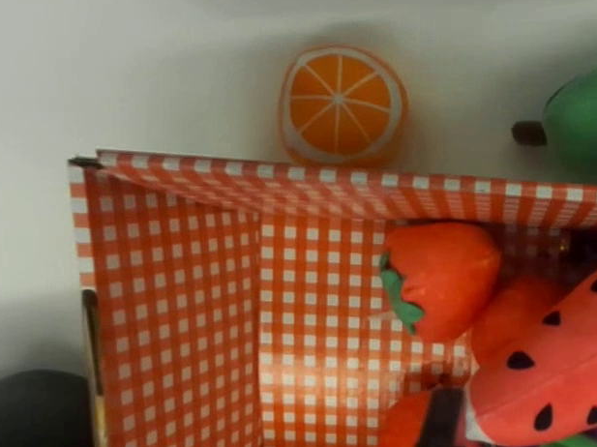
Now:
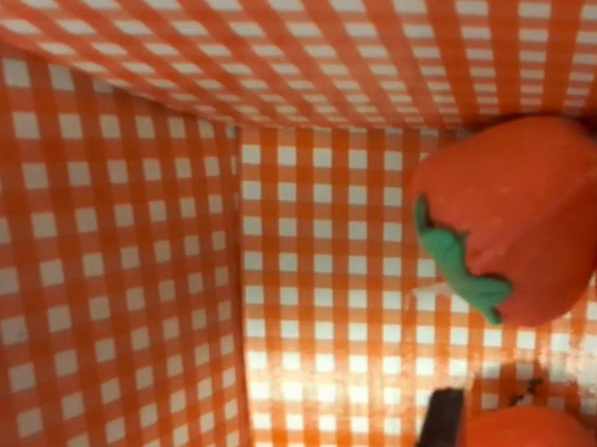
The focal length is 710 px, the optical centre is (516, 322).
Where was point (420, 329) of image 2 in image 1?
[371, 341]
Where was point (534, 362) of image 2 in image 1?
[443, 363]
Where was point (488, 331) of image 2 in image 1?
[414, 343]
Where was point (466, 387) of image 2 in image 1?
[400, 378]
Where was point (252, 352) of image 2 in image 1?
[263, 353]
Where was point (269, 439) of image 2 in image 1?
[271, 409]
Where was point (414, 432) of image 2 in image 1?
[367, 407]
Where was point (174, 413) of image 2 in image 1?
[217, 389]
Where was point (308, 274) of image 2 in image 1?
[301, 305]
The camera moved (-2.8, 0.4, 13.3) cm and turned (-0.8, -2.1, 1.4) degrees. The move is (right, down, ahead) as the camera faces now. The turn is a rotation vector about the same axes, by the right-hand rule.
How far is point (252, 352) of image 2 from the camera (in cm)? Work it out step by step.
Same point in image 1: (263, 353)
Lens distortion: small
Without the rotation = (263, 353) rotated by (0.8, 2.1, -1.4) degrees = (293, 349)
Parallax in x = 293 − 252 = 41 px
Pixels from centre = 293 − 516 = -223 px
Depth = (focal length × move right − pixels from centre × move ahead) / parallax = (710 × (-2.8) − (-223) × 13.3) / 41 = (-1988 − (-2965.9)) / 41 = 977.9 / 41 = 23.9 cm
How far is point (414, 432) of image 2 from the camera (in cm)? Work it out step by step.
Same point in image 1: (367, 407)
Lens distortion: small
Without the rotation = (367, 407) rotated by (0.8, 2.1, -1.4) degrees = (396, 400)
Parallax in y = 400 − 432 = -32 px
Pixels from centre = 400 − 322 = 78 px
Depth = (focal length × move down − pixels from centre × move ahead) / parallax = (710 × 0.4 − 78 × 13.3) / (-32) = (284 − 1037.4) / (-32) = -753.4 / (-32) = 23.5 cm
